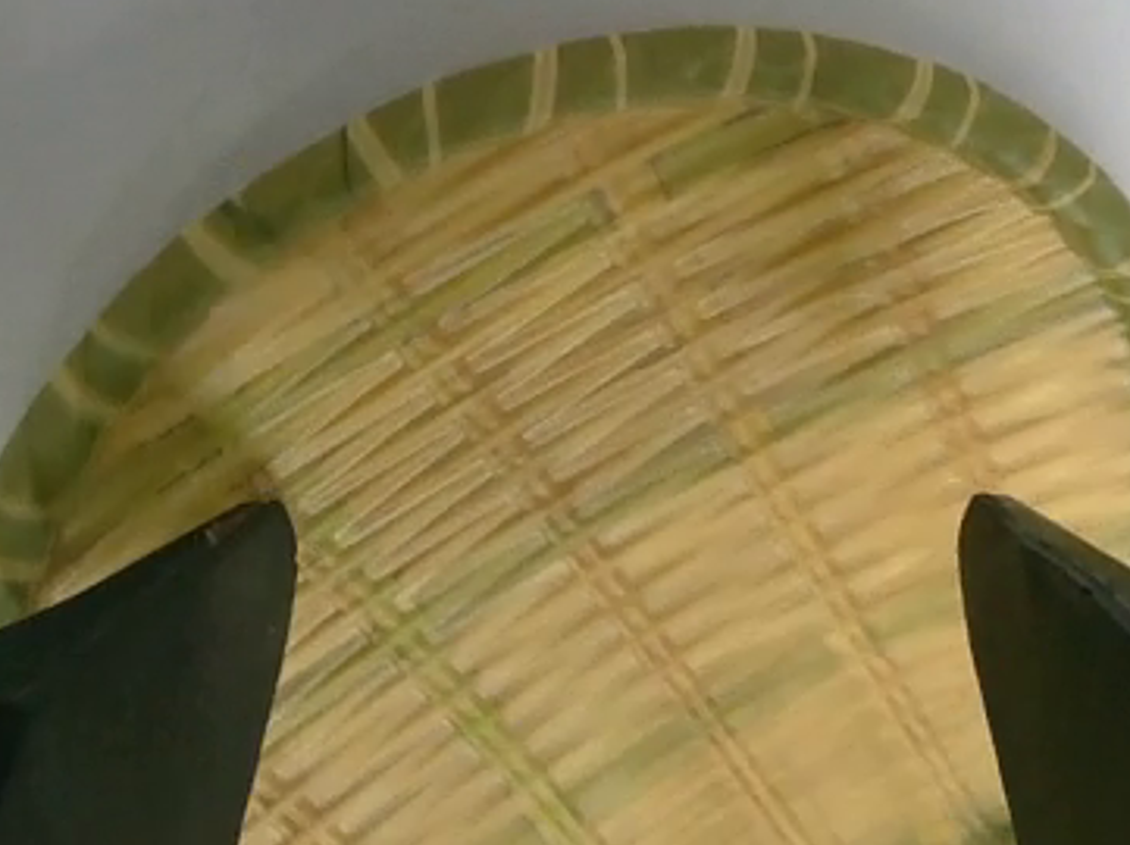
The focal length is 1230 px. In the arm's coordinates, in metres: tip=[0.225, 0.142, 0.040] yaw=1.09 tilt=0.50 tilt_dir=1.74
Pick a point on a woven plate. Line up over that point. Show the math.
Woven plate: at (630, 561)
Where the gripper would land: (568, 448)
Error right in the picture: about 0.008 m
Error up in the picture: about -0.023 m
Picture right, in the arm's axes = (cos(yaw), sin(yaw)) = (cos(1.09), sin(1.09)) = (0.462, 0.887)
Picture up, in the arm's axes = (-sin(yaw), cos(yaw)) = (-0.887, 0.462)
Move = error right * picture right + error up * picture up = 0.008 * (0.462, 0.887) + (-0.023) * (-0.887, 0.462) = (0.024, -0.004) m
Target = tip + move = (0.225, 0.142) + (0.024, -0.004) = (0.249, 0.138) m
Distance to move = sqrt(0.024^2 + (-0.004)^2) = 0.024 m
Lined up before the move (within 0.02 m)? 0.024 >= 0.02, so no
